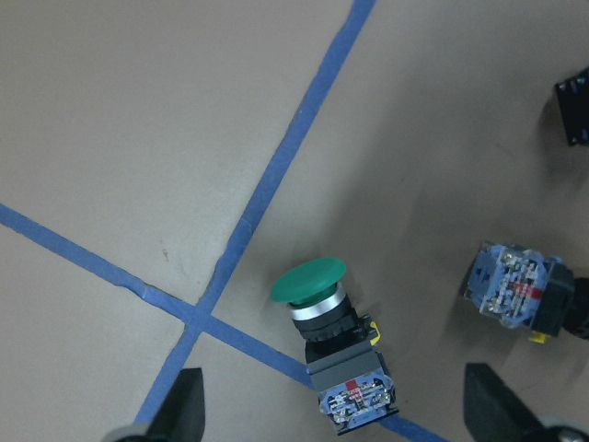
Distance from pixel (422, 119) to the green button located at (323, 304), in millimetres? Around 104 millimetres.
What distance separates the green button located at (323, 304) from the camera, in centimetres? Depth: 19.5 centimetres.
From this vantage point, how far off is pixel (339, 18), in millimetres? 210 millimetres from the camera.
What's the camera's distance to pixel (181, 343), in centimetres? 23.0 centimetres from the camera.
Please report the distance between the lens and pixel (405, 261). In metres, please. 0.223 metres or so.
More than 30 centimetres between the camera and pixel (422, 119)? no
